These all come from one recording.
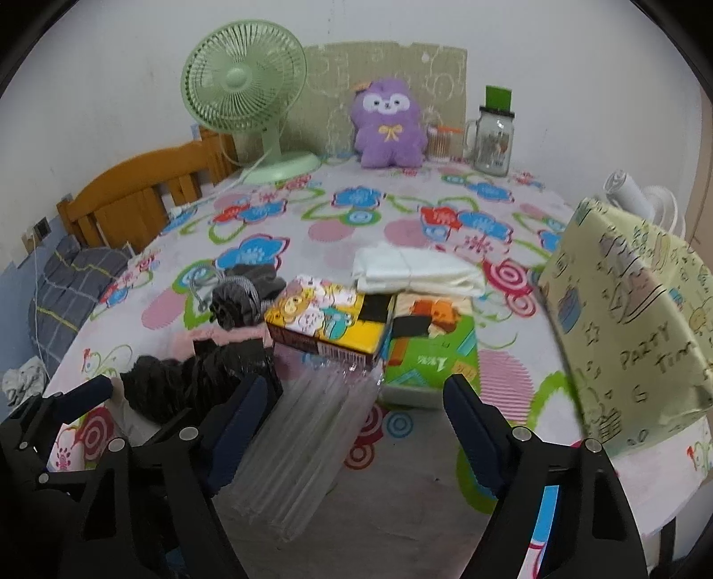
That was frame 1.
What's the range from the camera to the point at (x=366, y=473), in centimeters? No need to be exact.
The camera is 12 centimeters from the point at (x=366, y=473).
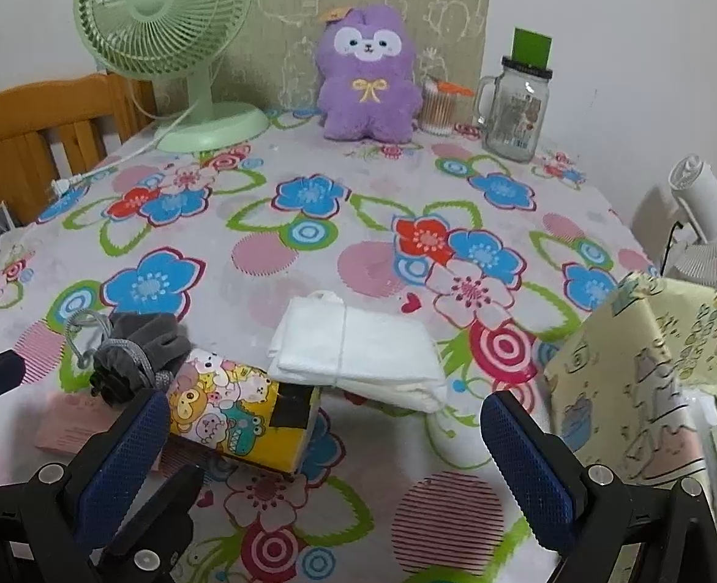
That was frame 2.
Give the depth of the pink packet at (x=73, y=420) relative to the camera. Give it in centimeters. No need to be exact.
Approximately 16 centimeters.
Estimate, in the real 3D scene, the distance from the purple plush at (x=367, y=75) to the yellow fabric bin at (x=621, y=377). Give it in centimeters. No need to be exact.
Somewhere around 44 centimeters.
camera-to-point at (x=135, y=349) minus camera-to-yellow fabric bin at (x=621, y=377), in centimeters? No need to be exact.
The gap is 4 centimeters.
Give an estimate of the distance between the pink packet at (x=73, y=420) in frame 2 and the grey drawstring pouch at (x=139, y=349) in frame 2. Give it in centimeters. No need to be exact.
6 centimeters
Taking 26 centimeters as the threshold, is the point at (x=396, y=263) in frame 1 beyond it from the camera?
no
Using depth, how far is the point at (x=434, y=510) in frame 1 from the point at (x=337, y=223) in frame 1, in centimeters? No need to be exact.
Around 29 centimeters.
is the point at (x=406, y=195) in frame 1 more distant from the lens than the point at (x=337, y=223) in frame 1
yes
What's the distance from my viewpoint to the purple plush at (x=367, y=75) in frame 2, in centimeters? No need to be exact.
Approximately 42 centimeters.
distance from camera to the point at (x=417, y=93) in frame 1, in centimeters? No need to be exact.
I'd estimate 46 centimeters.
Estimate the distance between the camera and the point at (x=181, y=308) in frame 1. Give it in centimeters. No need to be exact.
It's about 22 centimeters away.
